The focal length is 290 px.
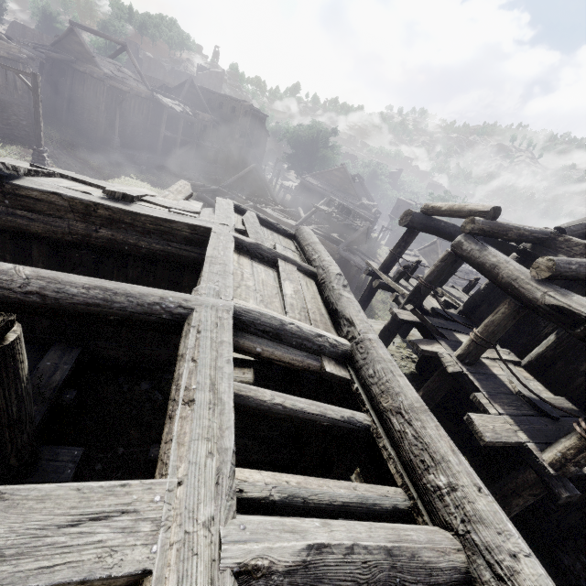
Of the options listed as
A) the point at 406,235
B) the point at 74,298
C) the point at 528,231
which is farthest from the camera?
the point at 406,235

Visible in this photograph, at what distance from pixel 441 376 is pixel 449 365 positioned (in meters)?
0.58

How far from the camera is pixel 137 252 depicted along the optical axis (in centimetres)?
497

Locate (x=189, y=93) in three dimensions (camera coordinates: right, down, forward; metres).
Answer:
(-13.97, -26.76, 39.38)

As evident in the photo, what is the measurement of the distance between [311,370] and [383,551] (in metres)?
1.95

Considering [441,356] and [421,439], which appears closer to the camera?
[421,439]

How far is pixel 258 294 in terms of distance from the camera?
4.18 m

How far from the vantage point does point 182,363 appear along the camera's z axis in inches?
94.0

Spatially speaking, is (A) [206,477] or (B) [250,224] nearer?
(A) [206,477]

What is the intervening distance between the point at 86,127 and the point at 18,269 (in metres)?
35.9

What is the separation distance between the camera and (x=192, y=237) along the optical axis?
509cm

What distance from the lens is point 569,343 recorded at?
21.1 ft

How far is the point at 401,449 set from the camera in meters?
2.77

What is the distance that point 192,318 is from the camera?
9.31 feet

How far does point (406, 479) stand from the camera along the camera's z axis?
8.59 ft

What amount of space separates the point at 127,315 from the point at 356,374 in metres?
2.67

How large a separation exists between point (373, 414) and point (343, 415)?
0.40 meters

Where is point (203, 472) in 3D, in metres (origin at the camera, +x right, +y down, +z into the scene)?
(-0.51, 1.02, 1.67)

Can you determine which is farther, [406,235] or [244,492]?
[406,235]

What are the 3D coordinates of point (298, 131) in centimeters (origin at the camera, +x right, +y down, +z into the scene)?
(86, -2756, 4997)

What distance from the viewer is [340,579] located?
1586 millimetres

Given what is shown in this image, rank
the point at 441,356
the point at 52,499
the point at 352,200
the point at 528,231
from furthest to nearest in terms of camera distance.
the point at 352,200
the point at 528,231
the point at 441,356
the point at 52,499

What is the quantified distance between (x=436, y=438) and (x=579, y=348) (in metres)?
6.05
